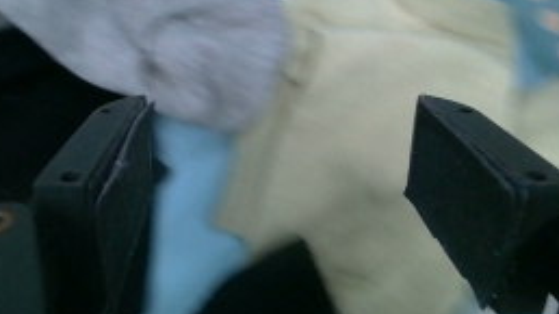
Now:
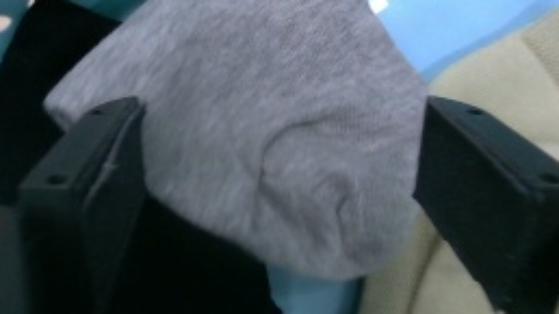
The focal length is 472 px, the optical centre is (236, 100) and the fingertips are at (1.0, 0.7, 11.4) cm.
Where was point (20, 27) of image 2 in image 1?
out of view
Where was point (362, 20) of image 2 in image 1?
out of view
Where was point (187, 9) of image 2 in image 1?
out of view
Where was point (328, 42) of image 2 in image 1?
out of view
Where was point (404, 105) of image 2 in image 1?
[256, 1]
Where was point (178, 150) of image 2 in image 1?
[77, 30]
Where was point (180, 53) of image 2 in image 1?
out of view
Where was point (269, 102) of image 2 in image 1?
out of view
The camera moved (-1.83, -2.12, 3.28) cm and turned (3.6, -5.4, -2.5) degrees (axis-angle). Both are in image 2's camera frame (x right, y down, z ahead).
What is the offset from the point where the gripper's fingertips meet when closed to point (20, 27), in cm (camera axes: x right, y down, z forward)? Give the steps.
Same point in image 1: out of view, so can't triangulate
Estimated depth ≈ 13.1 cm
Right of the camera = (x - centre x) · depth / focal length = (20 - 236) · 13.1 / 472 = -6.0 cm
Down from the camera = (y - centre y) · depth / focal length = (27 - 100) · 13.1 / 472 = -2.0 cm
Offset = (right, down, depth) - fingertips = (-6.0, -2.0, 13.1) - (1.0, 0.7, 11.4) = (-7.0, -2.7, 1.7) cm
Between the fingers? no
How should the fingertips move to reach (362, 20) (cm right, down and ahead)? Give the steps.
Same point in image 1: out of view, so can't triangulate
Estimated depth ≈ 11.4 cm
Right of the camera = (x - centre x) · depth / focal length = (362 - 236) · 11.4 / 472 = 3.0 cm
Down from the camera = (y - centre y) · depth / focal length = (20 - 100) · 11.4 / 472 = -1.9 cm
Offset = (right, down, depth) - fingertips = (3.0, -1.9, 11.4) - (1.0, 0.7, 11.4) = (2.0, -2.6, 0.0) cm
Between the fingers? no
